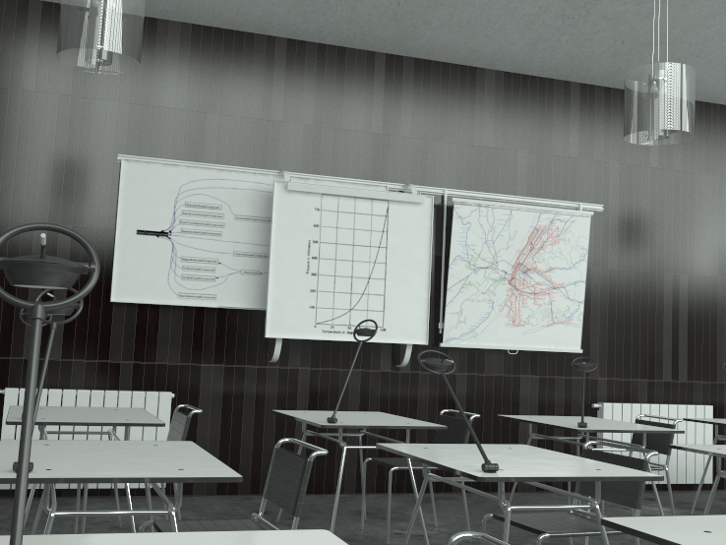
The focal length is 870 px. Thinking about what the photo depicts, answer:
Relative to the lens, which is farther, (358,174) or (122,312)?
(358,174)

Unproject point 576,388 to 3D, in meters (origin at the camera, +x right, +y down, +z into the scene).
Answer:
(1.67, 0.90, 6.91)

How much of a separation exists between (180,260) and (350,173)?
4.65ft

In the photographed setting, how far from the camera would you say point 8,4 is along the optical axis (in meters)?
5.67

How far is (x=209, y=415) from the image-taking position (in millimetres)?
5880

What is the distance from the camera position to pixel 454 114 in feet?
22.1

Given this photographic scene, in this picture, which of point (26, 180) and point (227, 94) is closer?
point (26, 180)

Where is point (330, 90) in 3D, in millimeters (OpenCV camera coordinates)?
(-243, -1332, 6401)

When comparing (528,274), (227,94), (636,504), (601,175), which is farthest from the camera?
(601,175)

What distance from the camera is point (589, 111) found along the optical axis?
7178 millimetres

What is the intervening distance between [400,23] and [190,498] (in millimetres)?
3621

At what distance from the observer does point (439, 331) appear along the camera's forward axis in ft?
21.4

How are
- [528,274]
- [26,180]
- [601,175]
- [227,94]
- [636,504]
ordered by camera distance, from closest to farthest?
1. [636,504]
2. [26,180]
3. [227,94]
4. [528,274]
5. [601,175]

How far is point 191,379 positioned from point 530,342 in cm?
259

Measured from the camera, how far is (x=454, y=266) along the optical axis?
647 centimetres

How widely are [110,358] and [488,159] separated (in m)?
3.20

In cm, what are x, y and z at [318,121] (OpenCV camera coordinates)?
(-33, -110, 634)

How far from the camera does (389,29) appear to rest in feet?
20.8

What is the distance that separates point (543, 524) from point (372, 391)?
3.04 meters

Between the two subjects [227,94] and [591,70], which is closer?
[227,94]

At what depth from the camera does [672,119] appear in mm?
4659

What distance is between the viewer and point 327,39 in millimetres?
6396

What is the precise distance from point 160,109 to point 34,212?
111cm
